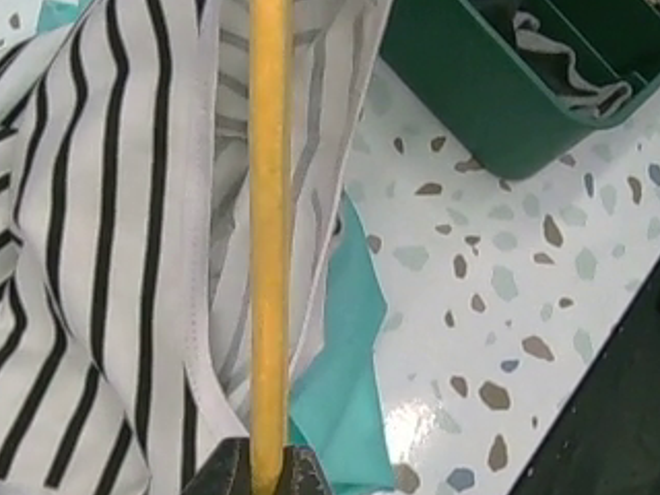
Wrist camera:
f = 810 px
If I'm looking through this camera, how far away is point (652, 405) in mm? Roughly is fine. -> around 451 mm
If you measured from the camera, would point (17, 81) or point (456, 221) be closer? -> point (17, 81)
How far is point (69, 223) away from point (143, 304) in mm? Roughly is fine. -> around 42 mm
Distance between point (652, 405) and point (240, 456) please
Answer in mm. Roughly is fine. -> around 383 mm
